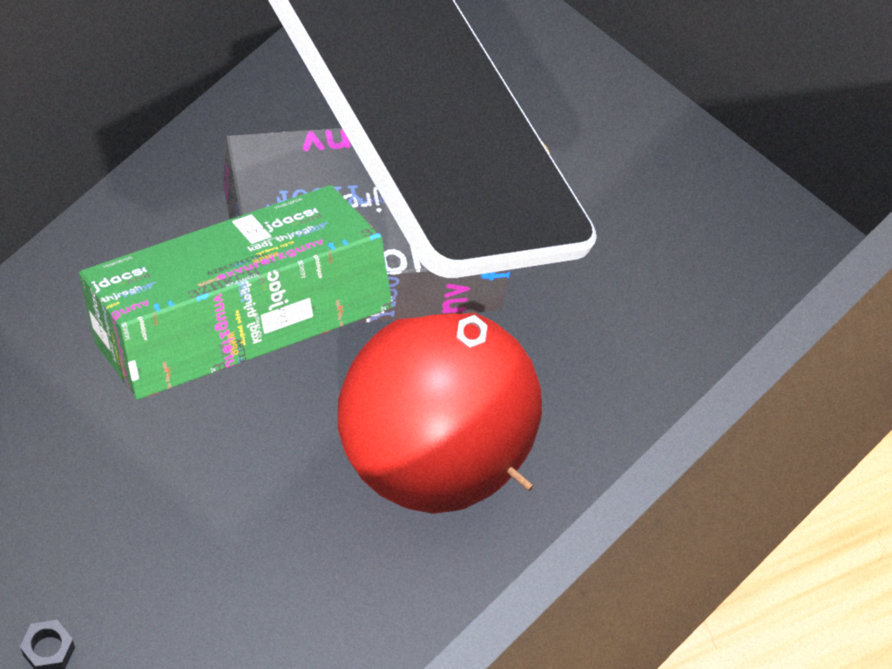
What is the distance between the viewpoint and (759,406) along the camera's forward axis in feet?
2.83

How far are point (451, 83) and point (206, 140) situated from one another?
136 millimetres

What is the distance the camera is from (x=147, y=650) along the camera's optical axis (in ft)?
3.27

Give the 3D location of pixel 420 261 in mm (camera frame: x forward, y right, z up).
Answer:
(965, -9, 25)

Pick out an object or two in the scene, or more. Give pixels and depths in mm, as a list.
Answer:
- nut [42, 633]: 994 mm

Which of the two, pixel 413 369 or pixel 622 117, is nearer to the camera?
pixel 413 369

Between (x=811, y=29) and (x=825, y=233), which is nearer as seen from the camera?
(x=811, y=29)

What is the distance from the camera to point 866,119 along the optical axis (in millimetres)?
1019

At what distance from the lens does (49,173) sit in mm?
1053

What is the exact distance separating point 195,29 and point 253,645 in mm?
237

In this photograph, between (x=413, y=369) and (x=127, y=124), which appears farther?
(x=127, y=124)

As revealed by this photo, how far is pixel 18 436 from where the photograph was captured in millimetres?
1035

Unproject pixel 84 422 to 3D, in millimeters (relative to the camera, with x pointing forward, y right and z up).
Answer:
(1038, -133, -32)

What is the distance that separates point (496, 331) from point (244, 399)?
110 mm

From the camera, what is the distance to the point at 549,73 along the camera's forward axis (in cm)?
111.1

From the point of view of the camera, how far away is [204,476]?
3.373ft

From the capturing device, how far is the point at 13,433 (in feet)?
3.40

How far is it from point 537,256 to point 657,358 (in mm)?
106
